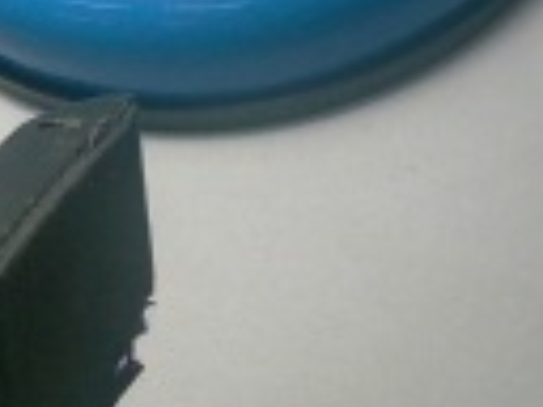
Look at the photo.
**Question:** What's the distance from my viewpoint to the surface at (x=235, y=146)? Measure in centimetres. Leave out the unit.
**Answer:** 15.7

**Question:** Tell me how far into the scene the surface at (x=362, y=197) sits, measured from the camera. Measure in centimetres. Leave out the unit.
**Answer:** 14.8

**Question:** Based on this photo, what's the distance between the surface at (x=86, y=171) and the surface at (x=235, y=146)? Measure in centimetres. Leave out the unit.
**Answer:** 7.3

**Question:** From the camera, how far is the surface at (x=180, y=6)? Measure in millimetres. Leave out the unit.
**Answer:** 146

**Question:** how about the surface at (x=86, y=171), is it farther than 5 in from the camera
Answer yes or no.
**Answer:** no

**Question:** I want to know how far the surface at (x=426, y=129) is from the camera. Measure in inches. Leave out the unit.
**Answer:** 6.0

